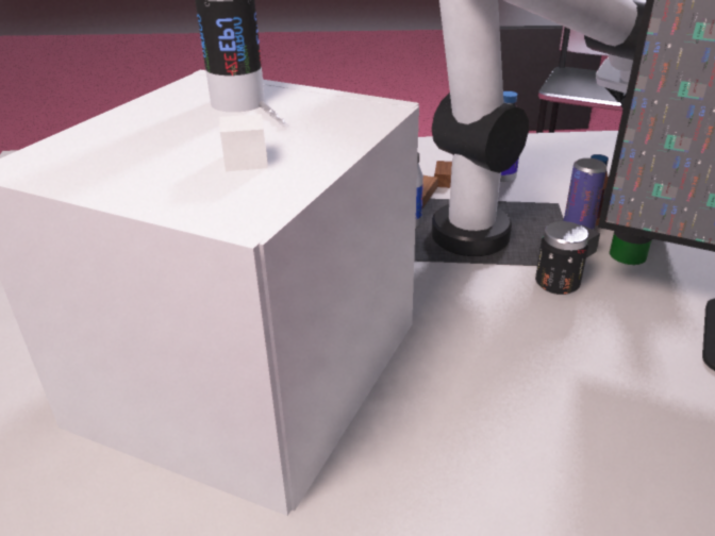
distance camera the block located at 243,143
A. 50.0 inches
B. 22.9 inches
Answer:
B. 22.9 inches
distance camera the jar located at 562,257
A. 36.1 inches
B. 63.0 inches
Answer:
A. 36.1 inches
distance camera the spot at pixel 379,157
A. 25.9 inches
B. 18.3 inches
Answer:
A. 25.9 inches
